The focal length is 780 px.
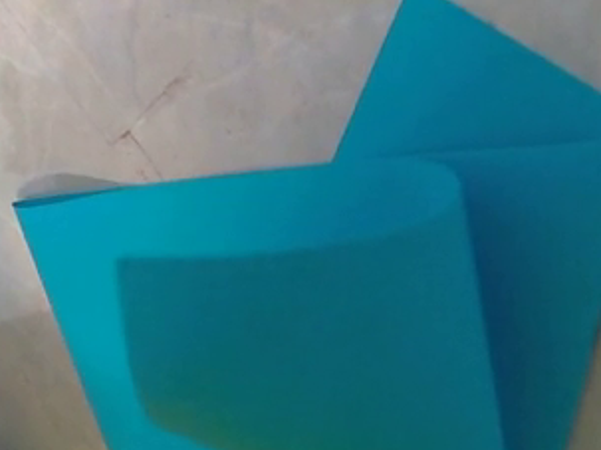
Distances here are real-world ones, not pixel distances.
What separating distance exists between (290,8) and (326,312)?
26mm

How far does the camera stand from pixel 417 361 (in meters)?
0.07

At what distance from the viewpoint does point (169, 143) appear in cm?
7.7

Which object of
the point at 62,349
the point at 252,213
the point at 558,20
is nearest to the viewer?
the point at 558,20

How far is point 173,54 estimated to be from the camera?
0.07 metres

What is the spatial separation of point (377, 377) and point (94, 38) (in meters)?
0.04

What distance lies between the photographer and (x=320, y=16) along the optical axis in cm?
6.1

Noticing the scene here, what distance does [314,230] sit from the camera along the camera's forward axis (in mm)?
68

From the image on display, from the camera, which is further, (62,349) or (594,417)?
(62,349)

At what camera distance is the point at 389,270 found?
6.4 cm

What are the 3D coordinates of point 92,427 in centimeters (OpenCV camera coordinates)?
(-3.0, 2.9, 11.0)

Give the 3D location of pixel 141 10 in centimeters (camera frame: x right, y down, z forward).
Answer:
(-1.5, -2.0, 7.2)

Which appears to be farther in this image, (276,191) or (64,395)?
(64,395)

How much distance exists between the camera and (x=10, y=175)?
9.7 centimetres

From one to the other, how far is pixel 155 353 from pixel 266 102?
36 millimetres

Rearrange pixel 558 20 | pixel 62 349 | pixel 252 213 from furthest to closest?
pixel 62 349, pixel 252 213, pixel 558 20

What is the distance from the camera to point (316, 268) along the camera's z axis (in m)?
0.07

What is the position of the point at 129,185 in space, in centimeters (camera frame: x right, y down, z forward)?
(-1.8, -0.4, 8.3)

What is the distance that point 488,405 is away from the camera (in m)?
0.06

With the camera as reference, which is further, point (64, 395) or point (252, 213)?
point (64, 395)

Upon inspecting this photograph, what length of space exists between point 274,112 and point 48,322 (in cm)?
5.6

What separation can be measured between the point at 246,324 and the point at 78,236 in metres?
0.03
